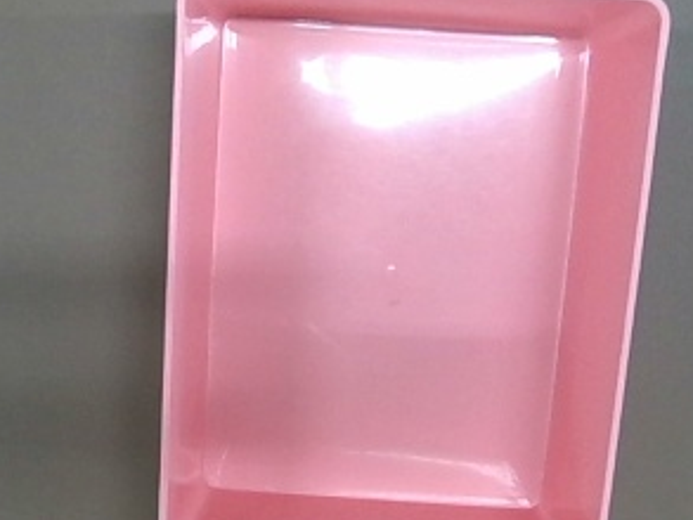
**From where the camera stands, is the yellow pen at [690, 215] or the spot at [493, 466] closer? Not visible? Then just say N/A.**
N/A

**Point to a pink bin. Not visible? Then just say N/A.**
[185, 265]

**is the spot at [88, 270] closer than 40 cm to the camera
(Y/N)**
N.

